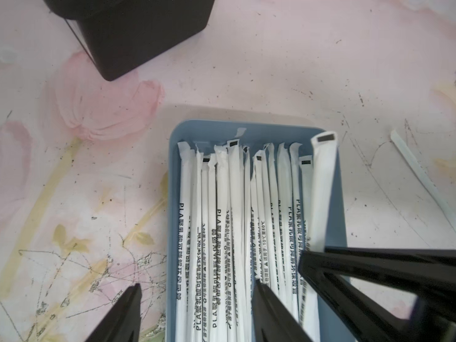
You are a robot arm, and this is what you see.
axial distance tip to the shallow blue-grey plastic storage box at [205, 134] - 0.162 meters
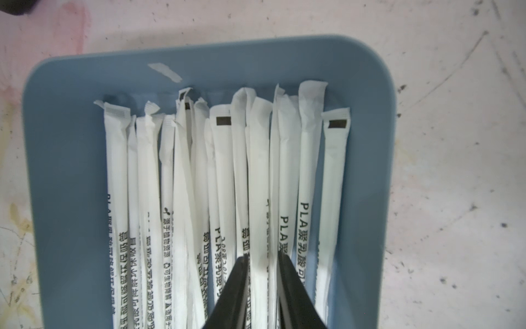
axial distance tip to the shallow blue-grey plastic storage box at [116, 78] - 0.061 meters
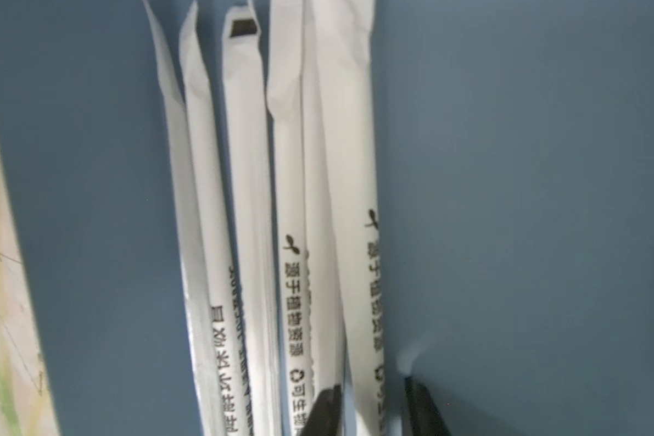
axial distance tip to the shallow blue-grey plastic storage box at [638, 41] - 0.008 meters
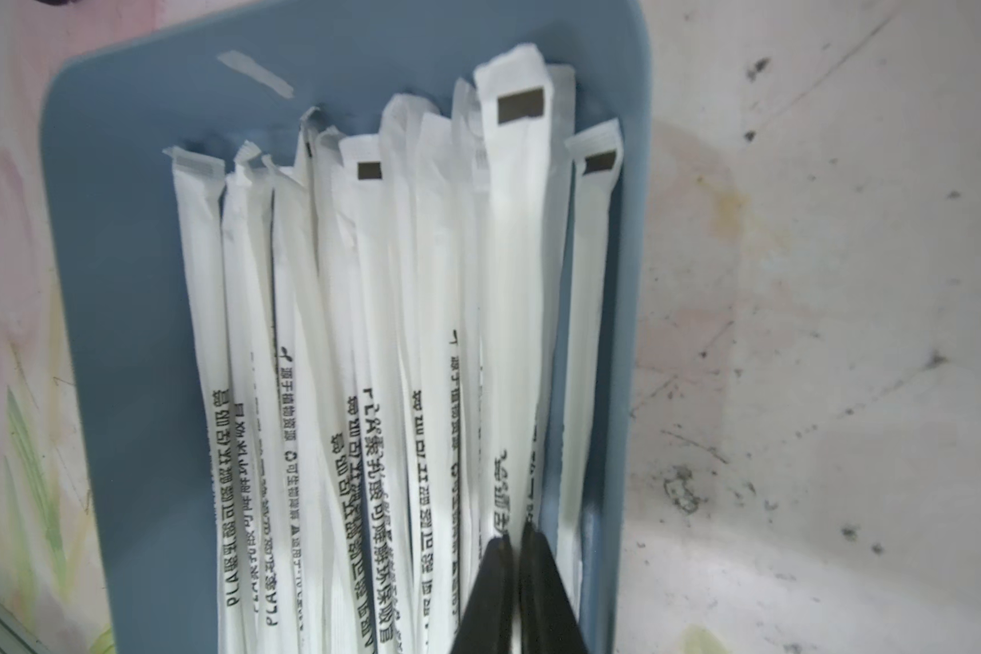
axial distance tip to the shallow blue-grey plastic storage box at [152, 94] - 0.080 meters
